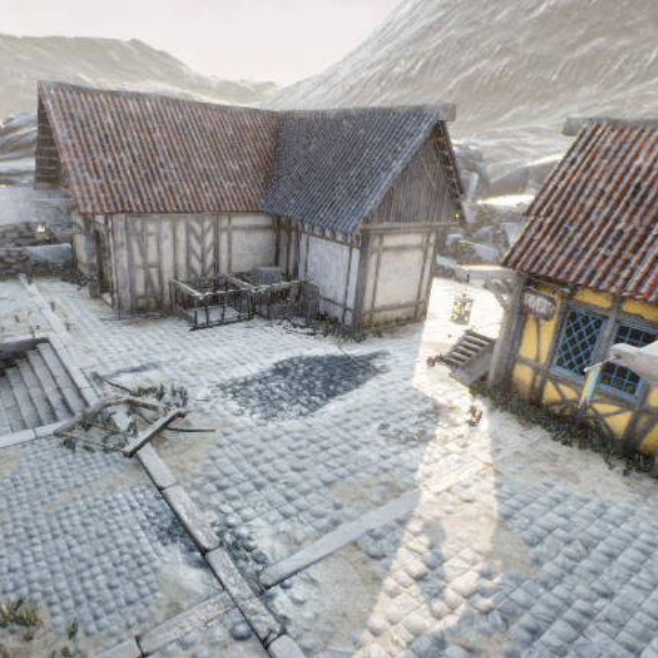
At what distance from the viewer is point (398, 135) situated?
12.8 meters

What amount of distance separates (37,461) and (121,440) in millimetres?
1269

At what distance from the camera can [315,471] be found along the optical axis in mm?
7662

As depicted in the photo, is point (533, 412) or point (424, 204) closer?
point (533, 412)

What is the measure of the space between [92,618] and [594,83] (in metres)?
97.1

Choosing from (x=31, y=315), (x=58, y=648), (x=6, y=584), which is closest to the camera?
(x=58, y=648)

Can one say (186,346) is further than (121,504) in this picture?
Yes

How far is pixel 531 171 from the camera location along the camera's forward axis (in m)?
32.7

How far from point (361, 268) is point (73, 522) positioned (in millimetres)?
9298

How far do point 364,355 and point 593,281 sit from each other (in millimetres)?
5485

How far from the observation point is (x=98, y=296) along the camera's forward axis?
14910 millimetres

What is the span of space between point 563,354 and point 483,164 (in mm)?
26841

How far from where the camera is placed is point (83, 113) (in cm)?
1315

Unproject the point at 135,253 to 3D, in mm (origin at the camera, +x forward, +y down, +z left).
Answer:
(13050, -2098, 5403)

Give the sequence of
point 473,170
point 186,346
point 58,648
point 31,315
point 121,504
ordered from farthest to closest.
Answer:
point 473,170 > point 31,315 > point 186,346 > point 121,504 > point 58,648

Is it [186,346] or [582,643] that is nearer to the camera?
[582,643]

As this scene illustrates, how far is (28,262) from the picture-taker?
54.0ft

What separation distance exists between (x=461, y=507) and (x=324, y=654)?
126 inches

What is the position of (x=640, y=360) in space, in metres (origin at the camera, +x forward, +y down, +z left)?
(5.71, 0.37, -3.60)

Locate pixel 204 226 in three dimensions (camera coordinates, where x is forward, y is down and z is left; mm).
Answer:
(14071, -3033, 3740)

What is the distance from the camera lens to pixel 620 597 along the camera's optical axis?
5946 mm

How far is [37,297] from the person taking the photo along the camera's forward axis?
1417 cm

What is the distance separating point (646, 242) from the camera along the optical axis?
8.47 meters
